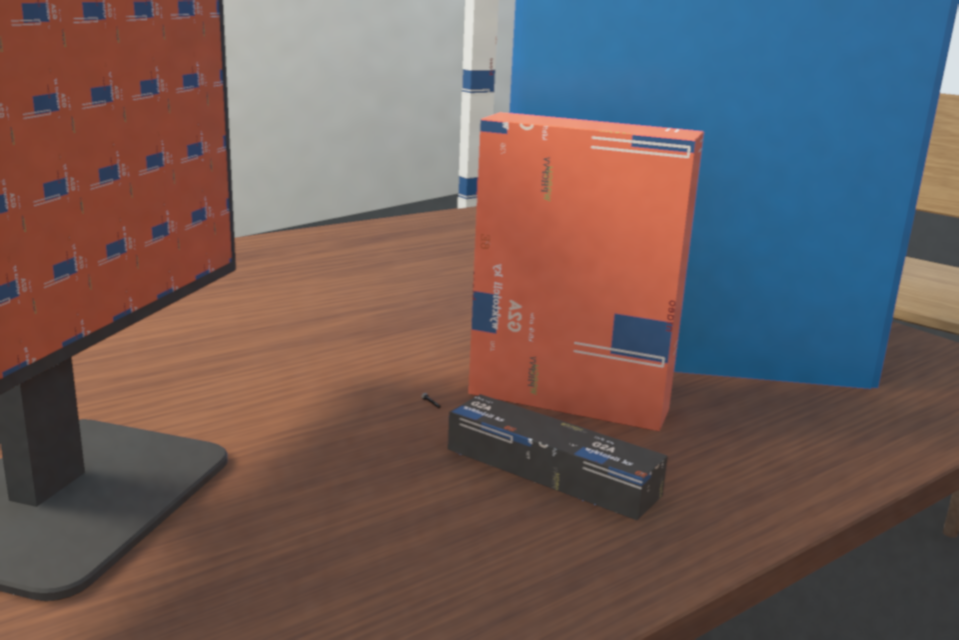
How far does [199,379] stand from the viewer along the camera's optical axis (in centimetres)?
94.5

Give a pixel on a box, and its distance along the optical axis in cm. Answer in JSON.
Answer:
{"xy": [580, 264], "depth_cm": 85.5}

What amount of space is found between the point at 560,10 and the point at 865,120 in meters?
0.32

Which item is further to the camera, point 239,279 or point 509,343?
point 239,279

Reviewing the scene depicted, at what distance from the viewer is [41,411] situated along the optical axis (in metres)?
0.69

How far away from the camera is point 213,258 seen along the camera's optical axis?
867 mm

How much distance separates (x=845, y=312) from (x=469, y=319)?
0.43m

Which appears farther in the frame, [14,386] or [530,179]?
[530,179]

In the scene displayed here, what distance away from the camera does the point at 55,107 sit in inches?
25.30

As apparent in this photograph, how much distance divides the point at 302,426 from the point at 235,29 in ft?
10.15

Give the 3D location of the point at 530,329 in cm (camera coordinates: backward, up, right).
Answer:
(-89.3, -0.9, 5.0)

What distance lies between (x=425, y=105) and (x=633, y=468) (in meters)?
3.93

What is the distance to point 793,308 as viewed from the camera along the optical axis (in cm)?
97.9

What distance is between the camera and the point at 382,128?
4301mm

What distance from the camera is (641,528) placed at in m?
0.72

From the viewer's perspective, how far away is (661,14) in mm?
896

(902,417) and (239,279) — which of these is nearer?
(902,417)

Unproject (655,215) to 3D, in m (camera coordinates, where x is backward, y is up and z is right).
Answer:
(-0.817, 0.092, 0.155)
